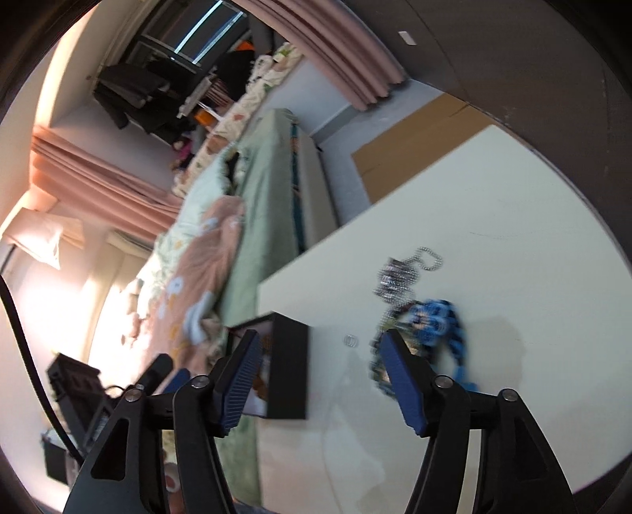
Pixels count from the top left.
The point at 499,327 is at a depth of 14.5 cm.
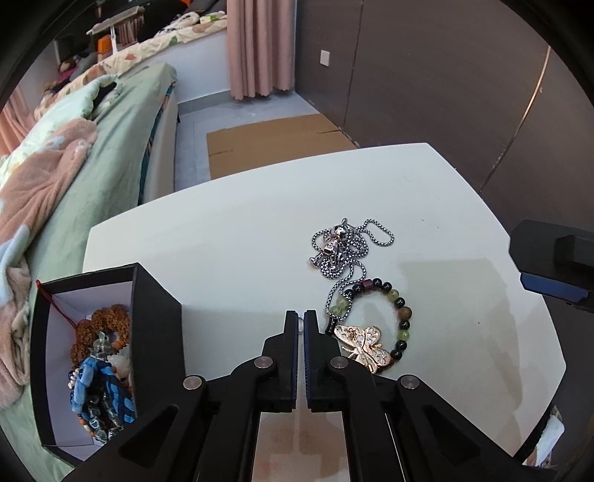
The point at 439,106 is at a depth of 47.3 cm.
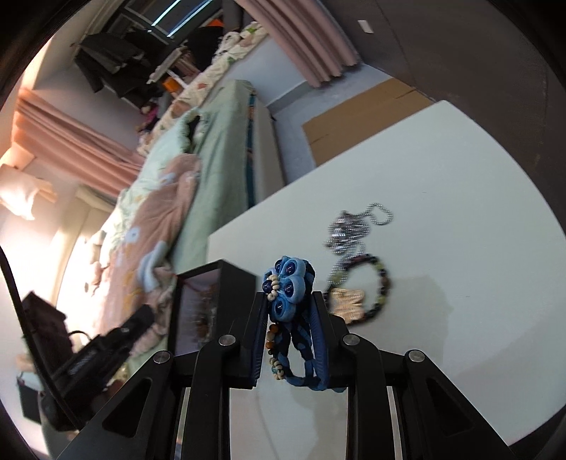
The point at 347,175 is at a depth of 24.3 cm.
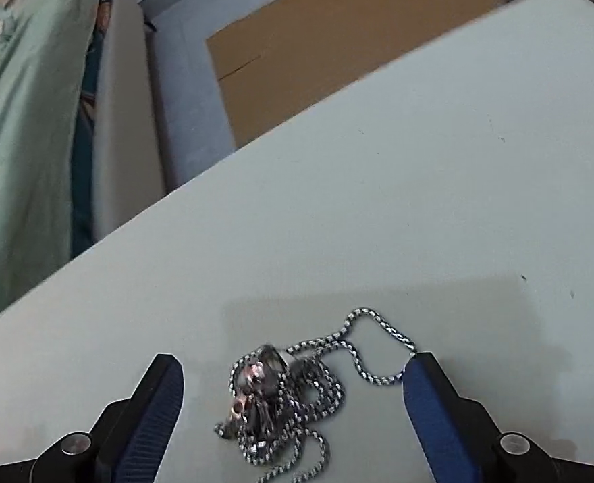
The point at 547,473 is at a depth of 6.0 cm.
